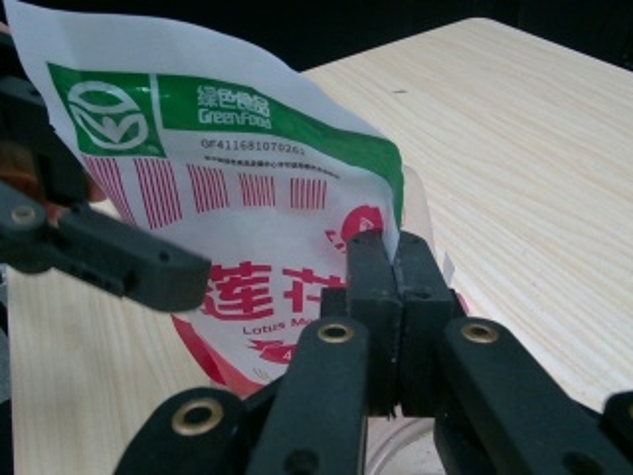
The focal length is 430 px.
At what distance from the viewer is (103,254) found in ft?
0.40

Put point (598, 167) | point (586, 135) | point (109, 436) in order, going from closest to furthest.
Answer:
1. point (109, 436)
2. point (598, 167)
3. point (586, 135)

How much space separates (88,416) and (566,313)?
10.88 inches

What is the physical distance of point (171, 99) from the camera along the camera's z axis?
8.9cm

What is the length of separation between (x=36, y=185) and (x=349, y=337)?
15.3cm

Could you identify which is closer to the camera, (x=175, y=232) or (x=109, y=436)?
(x=175, y=232)

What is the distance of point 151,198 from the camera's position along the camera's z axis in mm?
103

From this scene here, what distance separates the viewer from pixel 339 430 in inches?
2.04

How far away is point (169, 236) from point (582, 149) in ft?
1.19

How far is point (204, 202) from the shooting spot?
0.11 meters

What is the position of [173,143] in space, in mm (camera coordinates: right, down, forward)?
(-31, -20, 94)

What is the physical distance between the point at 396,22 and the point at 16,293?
1408mm

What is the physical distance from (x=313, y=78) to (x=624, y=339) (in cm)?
39.5

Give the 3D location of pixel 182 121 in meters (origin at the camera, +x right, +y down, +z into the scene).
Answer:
(-0.028, -0.024, 0.092)

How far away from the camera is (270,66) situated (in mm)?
83

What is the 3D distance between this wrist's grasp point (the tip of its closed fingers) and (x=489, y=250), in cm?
20.2

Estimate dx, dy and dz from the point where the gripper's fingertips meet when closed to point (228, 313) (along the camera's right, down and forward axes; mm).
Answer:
(-44, 18, 26)

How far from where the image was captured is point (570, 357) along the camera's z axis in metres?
0.23

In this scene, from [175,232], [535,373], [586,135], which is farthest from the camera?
[586,135]

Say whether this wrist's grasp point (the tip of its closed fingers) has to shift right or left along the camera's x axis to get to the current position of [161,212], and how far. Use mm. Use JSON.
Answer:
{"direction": "left", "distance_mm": 54}

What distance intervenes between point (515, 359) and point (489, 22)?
61.4 cm

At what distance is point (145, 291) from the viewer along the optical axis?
0.12 metres

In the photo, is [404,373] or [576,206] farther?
[576,206]

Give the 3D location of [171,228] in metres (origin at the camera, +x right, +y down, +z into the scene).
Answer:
(-0.036, -0.002, 0.111)

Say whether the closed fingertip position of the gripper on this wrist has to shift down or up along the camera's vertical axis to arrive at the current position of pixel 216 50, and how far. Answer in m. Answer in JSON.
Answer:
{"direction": "up", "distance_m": 0.042}

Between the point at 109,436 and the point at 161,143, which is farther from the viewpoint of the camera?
the point at 109,436

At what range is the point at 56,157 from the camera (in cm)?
16.0
